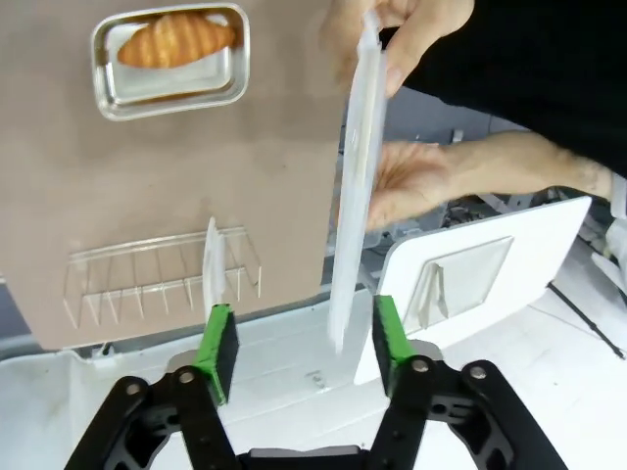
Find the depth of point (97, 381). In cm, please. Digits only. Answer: 146.1
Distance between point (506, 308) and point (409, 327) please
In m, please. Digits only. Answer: 0.624
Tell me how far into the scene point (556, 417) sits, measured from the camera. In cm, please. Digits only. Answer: 162.5
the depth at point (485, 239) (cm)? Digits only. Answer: 97.5
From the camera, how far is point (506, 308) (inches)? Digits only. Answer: 53.9
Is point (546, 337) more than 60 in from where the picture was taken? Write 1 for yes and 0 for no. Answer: 1
